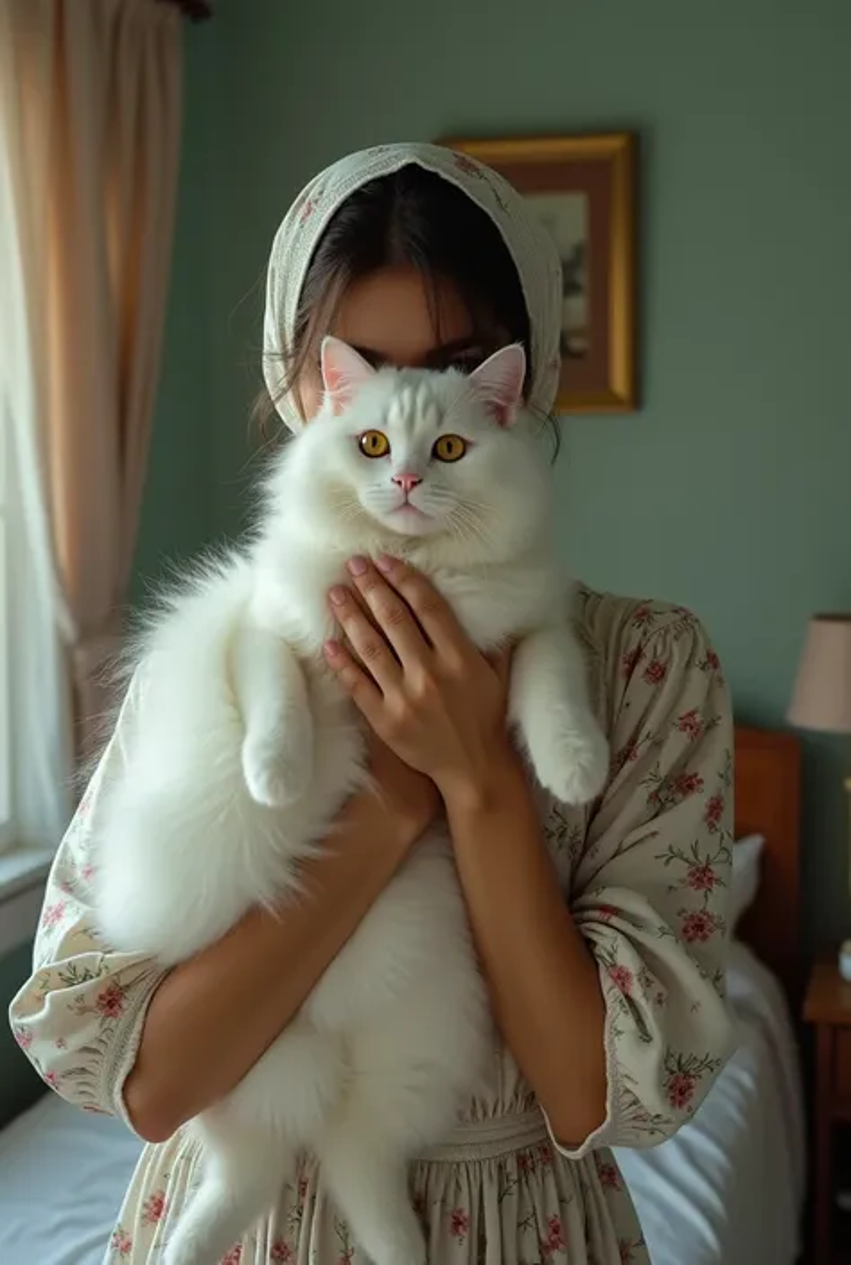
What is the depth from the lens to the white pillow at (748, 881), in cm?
264.8
